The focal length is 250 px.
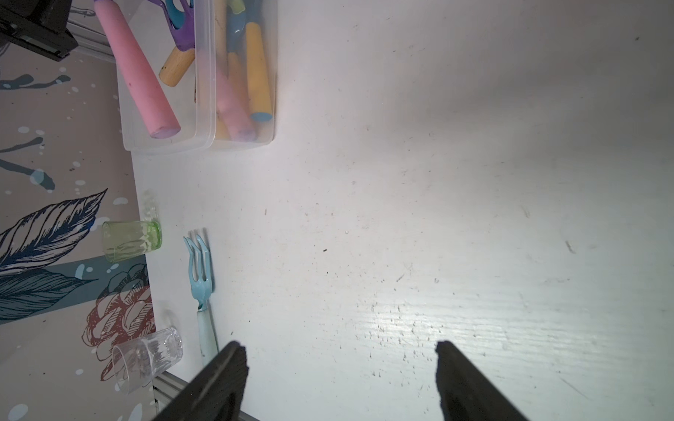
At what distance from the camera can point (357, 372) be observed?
26.5cm

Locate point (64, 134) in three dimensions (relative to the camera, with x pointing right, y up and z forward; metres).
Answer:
(-0.577, 0.150, 0.522)

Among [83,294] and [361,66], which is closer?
[361,66]

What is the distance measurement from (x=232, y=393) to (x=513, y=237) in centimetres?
19.5

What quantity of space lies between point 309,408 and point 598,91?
387 millimetres

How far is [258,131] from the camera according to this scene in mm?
288

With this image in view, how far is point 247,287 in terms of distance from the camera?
0.358 m

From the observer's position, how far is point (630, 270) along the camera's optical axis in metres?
0.152

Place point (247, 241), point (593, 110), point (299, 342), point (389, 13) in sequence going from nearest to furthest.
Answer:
point (593, 110)
point (389, 13)
point (299, 342)
point (247, 241)

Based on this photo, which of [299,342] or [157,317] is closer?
[299,342]

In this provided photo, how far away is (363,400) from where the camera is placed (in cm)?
26.3

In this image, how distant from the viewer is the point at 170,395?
1.758 feet

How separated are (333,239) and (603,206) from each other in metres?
0.207

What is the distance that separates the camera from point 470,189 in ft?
0.642

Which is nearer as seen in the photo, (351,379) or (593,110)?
(593,110)

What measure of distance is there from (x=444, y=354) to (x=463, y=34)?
209mm

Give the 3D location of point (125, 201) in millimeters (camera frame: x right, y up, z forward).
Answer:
(-507, 20, 591)

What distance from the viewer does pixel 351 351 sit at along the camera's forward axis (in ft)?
0.874

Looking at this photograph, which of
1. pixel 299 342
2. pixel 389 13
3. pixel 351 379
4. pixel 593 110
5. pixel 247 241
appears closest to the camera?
pixel 593 110

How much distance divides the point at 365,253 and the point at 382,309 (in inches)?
2.08

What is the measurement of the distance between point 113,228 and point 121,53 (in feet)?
1.187

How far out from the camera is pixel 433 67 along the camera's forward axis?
204 mm

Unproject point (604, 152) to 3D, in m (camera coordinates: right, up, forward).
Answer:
(0.165, 0.033, 0.155)
